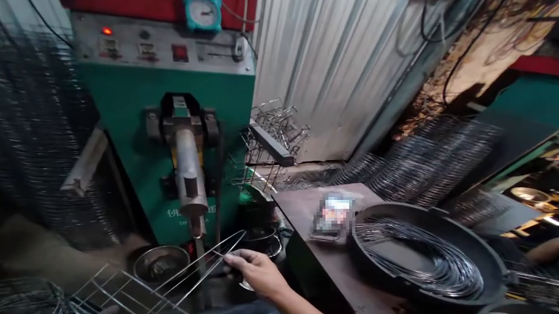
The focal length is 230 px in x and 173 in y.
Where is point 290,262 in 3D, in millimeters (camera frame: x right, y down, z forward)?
(54, 620, 956)

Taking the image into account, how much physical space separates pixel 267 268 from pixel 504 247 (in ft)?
4.946

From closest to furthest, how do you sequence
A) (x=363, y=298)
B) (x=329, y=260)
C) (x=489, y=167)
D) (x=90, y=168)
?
(x=90, y=168) < (x=363, y=298) < (x=329, y=260) < (x=489, y=167)

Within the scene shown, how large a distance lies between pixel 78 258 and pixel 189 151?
1.121m

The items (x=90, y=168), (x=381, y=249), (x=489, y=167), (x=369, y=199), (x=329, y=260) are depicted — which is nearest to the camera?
(x=90, y=168)

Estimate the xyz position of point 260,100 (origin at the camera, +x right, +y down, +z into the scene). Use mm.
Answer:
(-107, -377, 1336)

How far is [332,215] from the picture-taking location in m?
0.693

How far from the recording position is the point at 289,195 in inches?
33.60

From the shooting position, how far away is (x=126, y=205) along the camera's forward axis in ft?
3.078

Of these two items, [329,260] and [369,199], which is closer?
[329,260]

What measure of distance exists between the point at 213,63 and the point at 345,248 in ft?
2.313

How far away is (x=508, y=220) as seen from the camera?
1.425 m

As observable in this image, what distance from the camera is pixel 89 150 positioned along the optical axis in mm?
496

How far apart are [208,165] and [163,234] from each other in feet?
1.615

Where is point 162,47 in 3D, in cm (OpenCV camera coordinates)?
(-24.1, -28.7, 53.3)

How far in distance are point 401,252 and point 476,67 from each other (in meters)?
2.071

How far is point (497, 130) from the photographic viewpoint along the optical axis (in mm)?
1336

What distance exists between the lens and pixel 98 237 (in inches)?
36.38

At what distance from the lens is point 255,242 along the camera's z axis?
100.2 cm

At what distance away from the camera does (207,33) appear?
578mm

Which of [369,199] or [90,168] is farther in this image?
[369,199]

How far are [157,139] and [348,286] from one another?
672 mm

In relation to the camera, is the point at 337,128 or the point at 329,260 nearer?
the point at 329,260
